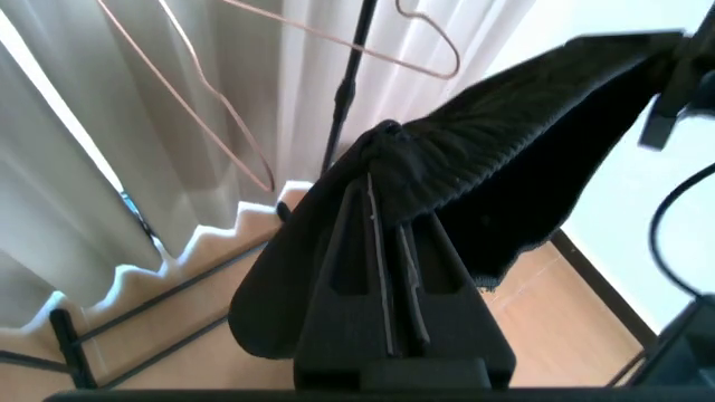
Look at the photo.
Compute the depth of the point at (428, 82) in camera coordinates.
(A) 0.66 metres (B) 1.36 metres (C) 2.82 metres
(B)
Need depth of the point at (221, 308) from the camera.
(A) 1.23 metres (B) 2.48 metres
(A)
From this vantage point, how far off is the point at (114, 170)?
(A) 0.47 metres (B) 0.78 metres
(B)
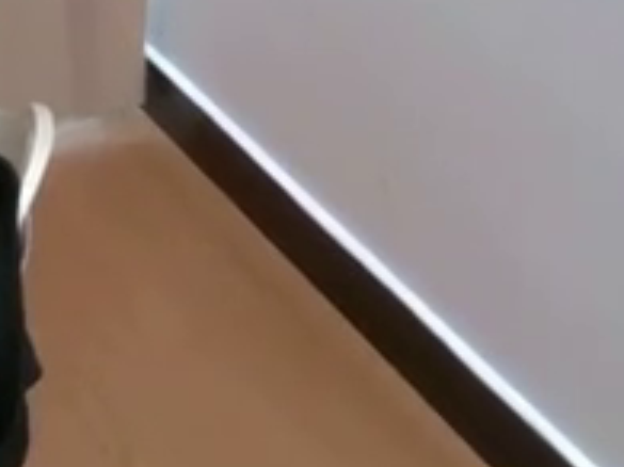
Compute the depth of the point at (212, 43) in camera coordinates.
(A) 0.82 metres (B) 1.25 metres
(B)
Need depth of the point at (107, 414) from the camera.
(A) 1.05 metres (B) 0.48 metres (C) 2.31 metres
(A)
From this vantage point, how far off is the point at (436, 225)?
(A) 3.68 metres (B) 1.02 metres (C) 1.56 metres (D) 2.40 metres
(B)
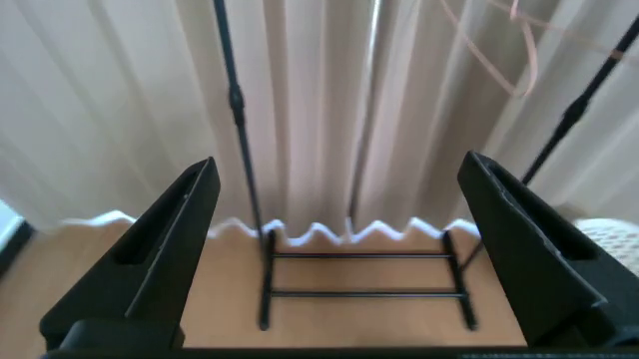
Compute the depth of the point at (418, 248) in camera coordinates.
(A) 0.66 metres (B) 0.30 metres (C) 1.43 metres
(C)
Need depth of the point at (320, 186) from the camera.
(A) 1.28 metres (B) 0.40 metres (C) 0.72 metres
(A)
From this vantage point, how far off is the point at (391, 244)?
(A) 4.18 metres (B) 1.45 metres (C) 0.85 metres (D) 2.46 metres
(B)
